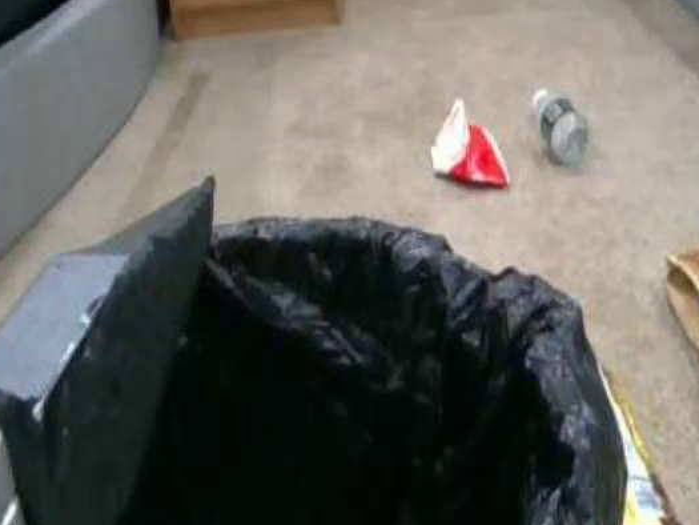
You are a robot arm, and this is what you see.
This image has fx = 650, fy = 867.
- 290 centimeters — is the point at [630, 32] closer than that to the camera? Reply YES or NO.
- YES
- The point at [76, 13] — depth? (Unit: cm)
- Around 108.6 centimeters
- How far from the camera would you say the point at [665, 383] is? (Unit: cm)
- Around 63.4 centimeters
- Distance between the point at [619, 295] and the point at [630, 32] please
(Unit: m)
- Around 0.770 meters
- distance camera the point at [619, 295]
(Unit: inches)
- Around 29.0 inches
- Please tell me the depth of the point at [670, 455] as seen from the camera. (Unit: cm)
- Around 57.2 centimeters
